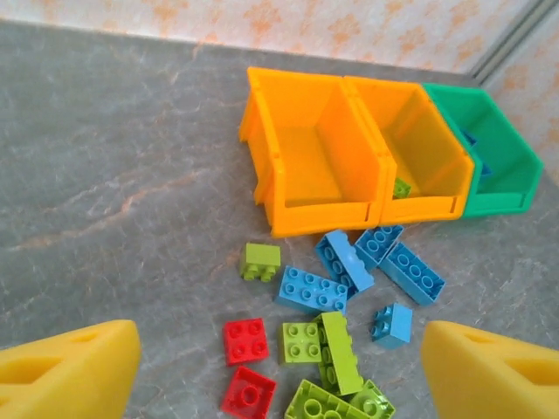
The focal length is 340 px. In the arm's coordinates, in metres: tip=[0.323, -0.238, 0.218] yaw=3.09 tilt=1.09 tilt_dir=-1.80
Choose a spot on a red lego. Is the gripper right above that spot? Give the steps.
Red lego: at (249, 394)
Where the gripper would land: (196, 408)
Gap right in the image ≈ 0.037 m
Gap up in the image ≈ 0.008 m
Image right, in the arm's axes = (cos(yaw), sin(yaw)) = (cos(3.09), sin(3.09)) = (-0.999, 0.052)
Image up, in the arm's axes = (-sin(yaw), cos(yaw)) = (-0.052, -0.999)
Move = gap right × image right + gap up × image up = 0.037 × (-0.999, 0.052) + 0.008 × (-0.052, -0.999) = (-0.037, -0.006) m
New position = tip + move = (0.323, -0.238) + (-0.037, -0.006) = (0.286, -0.244) m
Distance to move = √((-0.037)² + (-0.006)²) = 0.037 m
Lined up (within 0.02 m)? 0.037 ≥ 0.02, so no
